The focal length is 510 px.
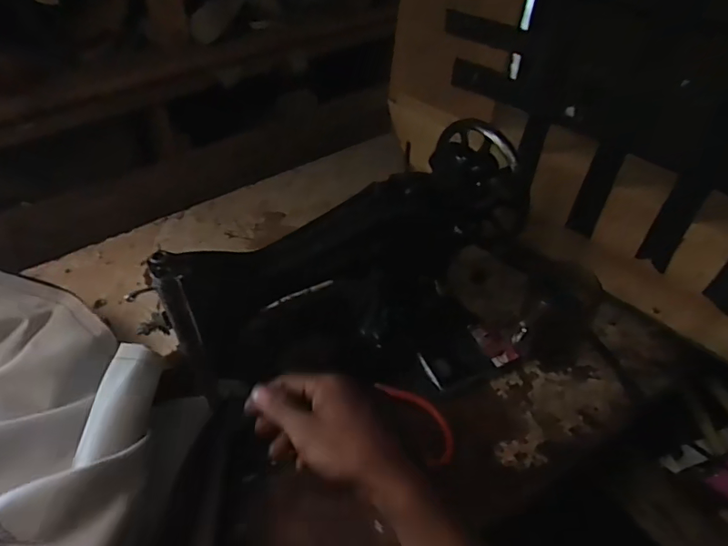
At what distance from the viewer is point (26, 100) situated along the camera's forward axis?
2.132 ft

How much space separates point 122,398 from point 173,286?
11.2 centimetres

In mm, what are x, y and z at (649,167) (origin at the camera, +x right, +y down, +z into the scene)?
(273, -101, 493)

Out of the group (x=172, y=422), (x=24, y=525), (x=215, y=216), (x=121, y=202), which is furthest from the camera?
(x=121, y=202)

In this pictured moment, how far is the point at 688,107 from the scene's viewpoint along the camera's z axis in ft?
1.459

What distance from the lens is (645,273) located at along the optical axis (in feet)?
1.740

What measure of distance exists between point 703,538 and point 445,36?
598 mm

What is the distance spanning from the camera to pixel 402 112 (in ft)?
2.242

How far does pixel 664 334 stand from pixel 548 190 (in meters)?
0.201

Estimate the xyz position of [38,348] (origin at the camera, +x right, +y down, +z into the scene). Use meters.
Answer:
(-0.319, 0.075, 0.505)

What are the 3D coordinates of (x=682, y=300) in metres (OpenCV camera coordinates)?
(0.322, 0.028, 0.520)

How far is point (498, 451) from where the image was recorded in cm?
47.9

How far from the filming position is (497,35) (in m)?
0.556

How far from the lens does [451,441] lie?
1.571 ft

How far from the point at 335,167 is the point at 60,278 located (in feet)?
1.331

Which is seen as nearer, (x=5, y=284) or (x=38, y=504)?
(x=38, y=504)

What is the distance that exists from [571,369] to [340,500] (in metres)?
0.271

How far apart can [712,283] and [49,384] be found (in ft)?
2.082

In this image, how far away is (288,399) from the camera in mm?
406

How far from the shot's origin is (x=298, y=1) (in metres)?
0.862

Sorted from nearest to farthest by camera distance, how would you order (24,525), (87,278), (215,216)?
(24,525) < (87,278) < (215,216)

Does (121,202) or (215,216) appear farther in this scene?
(121,202)
